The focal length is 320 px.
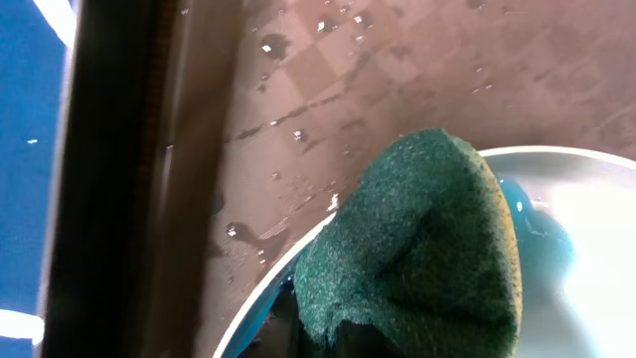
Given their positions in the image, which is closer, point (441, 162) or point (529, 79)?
point (441, 162)

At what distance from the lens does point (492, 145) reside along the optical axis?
10.4 centimetres

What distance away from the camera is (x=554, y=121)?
106mm

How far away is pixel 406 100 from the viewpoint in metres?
0.099

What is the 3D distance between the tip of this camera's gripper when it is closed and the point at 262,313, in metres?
0.018

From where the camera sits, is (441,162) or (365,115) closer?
(441,162)

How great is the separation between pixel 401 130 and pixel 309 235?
43 millimetres

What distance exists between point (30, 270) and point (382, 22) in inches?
4.90

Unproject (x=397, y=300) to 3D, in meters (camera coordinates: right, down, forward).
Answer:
(0.019, 0.028, 0.075)

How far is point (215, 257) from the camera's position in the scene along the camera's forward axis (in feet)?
0.320

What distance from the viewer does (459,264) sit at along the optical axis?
76 millimetres

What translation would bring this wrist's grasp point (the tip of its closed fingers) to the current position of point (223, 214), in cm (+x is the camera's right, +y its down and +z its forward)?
(-2.7, -2.3, 0.1)

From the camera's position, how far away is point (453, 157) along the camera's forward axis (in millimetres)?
78

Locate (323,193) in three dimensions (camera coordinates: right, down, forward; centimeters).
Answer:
(0.2, 0.4, 9.9)

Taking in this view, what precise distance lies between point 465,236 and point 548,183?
4.0cm

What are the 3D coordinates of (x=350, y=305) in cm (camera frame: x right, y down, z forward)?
(0.7, 2.9, 7.4)

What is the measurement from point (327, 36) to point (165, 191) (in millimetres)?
65

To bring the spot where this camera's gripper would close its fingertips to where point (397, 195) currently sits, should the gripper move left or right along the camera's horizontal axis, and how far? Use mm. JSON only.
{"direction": "right", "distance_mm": 20}

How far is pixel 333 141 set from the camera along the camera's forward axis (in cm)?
9.8

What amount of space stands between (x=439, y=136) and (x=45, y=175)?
0.107 meters

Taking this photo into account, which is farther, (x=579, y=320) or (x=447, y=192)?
(x=579, y=320)

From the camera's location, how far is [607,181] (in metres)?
0.093

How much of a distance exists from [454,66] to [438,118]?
0.67 inches

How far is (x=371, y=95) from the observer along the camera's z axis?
0.322 ft
